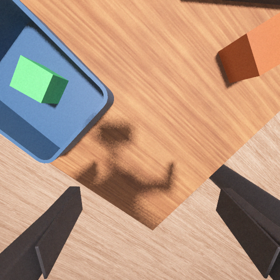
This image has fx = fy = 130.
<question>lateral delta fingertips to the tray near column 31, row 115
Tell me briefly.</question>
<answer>Approximately 13.9 centimeters to the left.</answer>
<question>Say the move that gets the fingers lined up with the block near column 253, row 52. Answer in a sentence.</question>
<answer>You'd go 9.6 centimeters to the right and 11.0 centimeters up.</answer>
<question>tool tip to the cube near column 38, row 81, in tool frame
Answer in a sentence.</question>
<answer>Head 10.3 centimeters to the left, 8.5 centimeters up and 5.7 centimeters forward.</answer>
